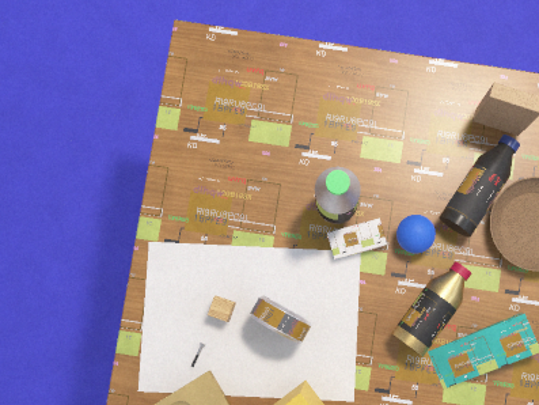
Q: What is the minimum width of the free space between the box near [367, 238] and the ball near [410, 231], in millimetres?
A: 17 mm
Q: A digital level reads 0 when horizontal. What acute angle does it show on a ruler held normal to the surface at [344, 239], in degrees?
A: 90 deg
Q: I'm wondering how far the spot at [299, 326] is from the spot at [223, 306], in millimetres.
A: 123 mm
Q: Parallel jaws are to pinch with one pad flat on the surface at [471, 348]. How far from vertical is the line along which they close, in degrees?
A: 15 deg
